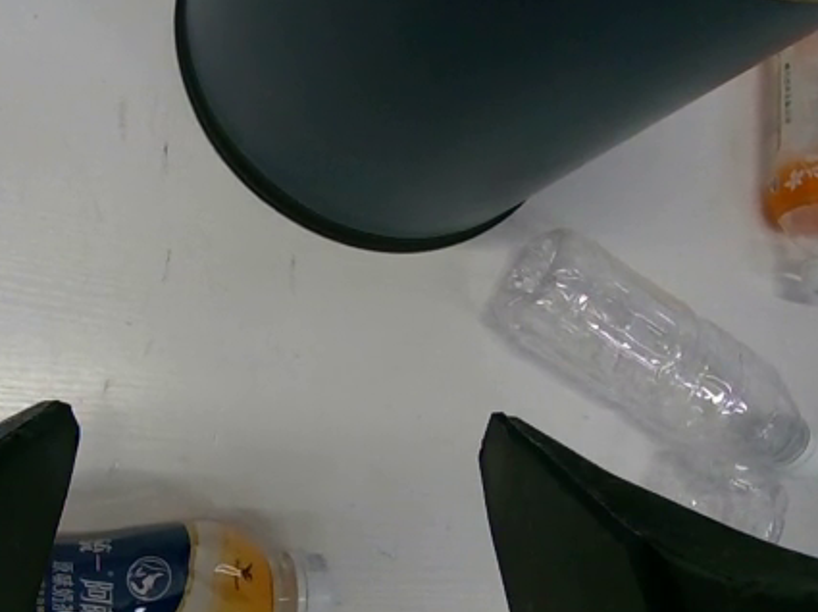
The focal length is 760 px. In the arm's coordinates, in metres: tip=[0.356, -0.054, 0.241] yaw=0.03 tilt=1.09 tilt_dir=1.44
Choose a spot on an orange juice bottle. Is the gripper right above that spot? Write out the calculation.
Orange juice bottle: pixel (166, 599)
Spot straight below the gripper: (159, 456)
Gap right in the picture ≈ -0.001 m
Gap up in the picture ≈ -0.057 m
Picture right, in the arm's axes = (cos(yaw), sin(yaw)) = (cos(0.03), sin(0.03)) = (1.000, 0.030)
Picture up, in the arm's axes = (-sin(yaw), cos(yaw)) = (-0.030, 1.000)
Move = gap right * picture right + gap up * picture up = -0.001 * (1.000, 0.030) + (-0.057) * (-0.030, 1.000) = (0.001, -0.057) m
New position = tip + move = (0.356, -0.054) + (0.001, -0.057) = (0.357, -0.111) m
Distance to move = sqrt(0.001^2 + (-0.057)^2) = 0.057 m
Lined up (within 0.02 m)? 0.057 >= 0.02, so no
